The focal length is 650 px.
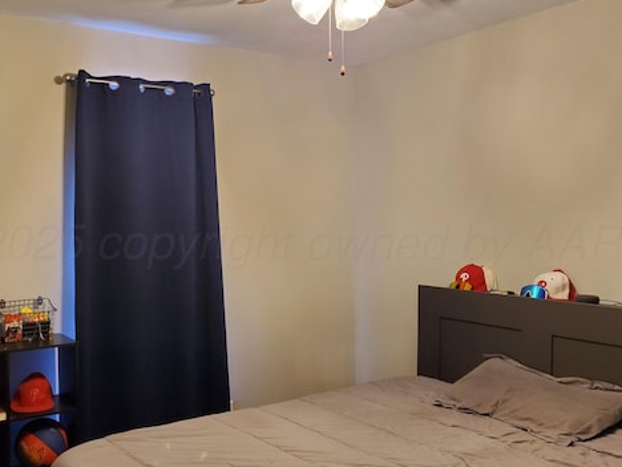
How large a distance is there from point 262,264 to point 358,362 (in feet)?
3.37

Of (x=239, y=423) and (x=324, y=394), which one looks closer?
(x=239, y=423)

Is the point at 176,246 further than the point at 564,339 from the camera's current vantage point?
Yes

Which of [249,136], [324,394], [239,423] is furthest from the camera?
[249,136]

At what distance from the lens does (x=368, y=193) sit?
4331 millimetres

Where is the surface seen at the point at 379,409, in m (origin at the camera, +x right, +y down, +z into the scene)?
(0.31, 0.79, 2.93)

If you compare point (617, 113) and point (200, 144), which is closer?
point (617, 113)

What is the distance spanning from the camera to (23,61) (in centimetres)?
322

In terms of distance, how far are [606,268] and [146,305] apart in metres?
2.29

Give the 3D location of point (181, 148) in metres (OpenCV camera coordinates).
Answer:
(-0.72, -0.47, 3.57)

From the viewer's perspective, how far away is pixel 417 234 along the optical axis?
4.02 metres

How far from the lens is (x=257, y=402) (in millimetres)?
3989

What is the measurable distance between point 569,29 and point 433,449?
6.88 feet

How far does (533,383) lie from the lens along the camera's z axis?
2.87 meters

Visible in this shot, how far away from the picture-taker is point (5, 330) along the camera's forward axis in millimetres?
2987

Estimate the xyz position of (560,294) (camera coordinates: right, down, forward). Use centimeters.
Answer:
(119, 29, 317)

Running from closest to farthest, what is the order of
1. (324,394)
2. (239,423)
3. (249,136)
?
(239,423) < (324,394) < (249,136)

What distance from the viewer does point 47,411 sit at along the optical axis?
2.91 metres

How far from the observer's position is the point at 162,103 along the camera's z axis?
11.5ft

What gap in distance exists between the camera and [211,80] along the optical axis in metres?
3.81

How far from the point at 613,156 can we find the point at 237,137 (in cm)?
203

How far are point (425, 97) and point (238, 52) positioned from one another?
3.79ft

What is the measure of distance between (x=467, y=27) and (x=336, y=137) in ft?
3.72
